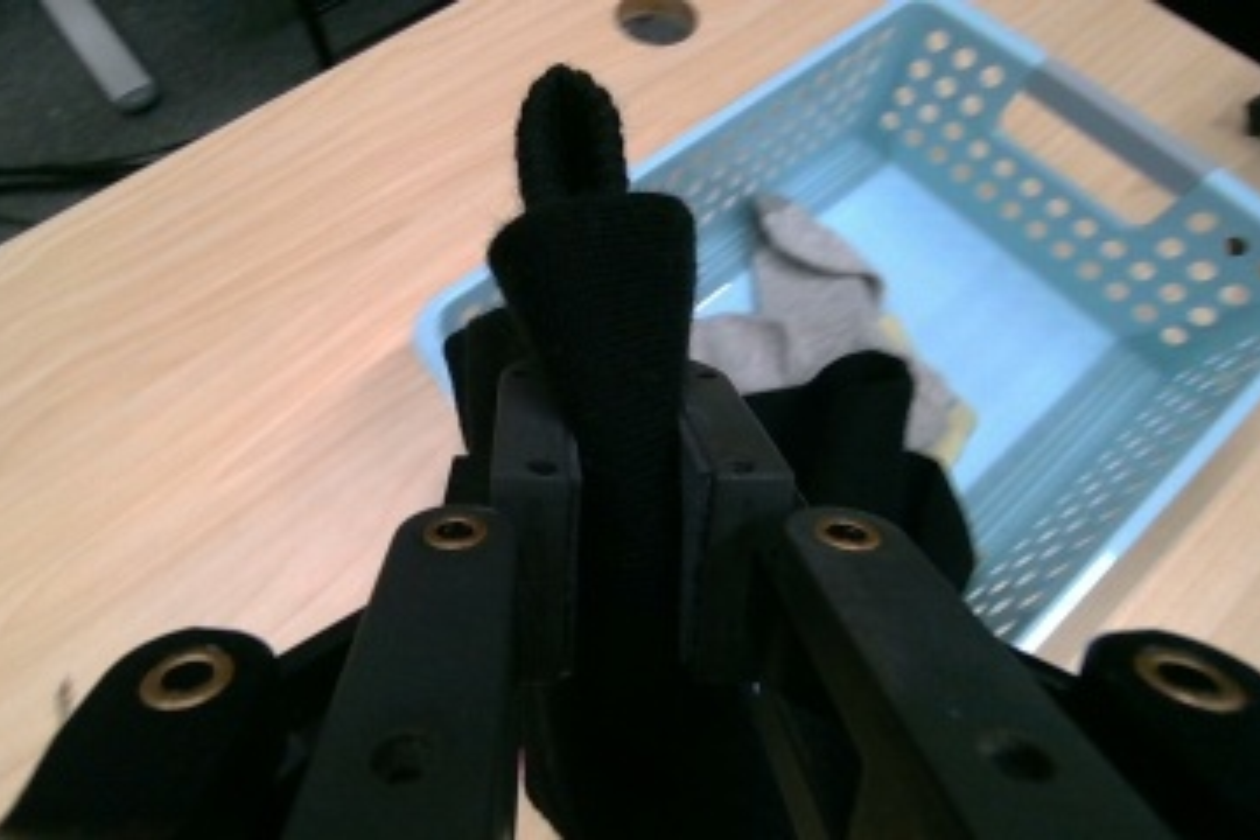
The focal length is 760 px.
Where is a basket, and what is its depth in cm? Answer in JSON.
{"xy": [1100, 323], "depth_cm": 36.2}
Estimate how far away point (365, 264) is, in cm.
37.5
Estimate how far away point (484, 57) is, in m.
0.435
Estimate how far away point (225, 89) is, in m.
1.302
